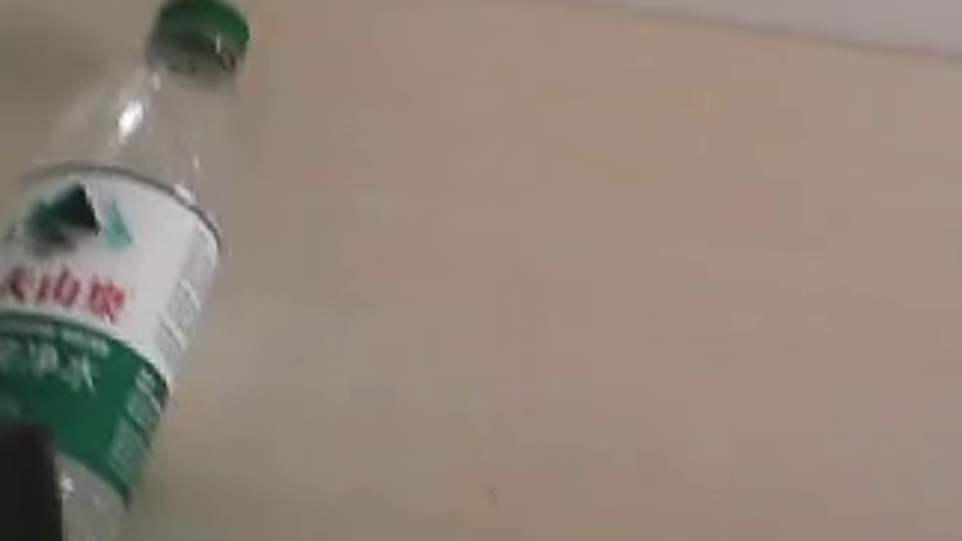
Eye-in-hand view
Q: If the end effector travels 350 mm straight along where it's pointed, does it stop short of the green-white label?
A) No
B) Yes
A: A)
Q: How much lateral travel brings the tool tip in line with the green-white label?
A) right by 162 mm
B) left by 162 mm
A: B)
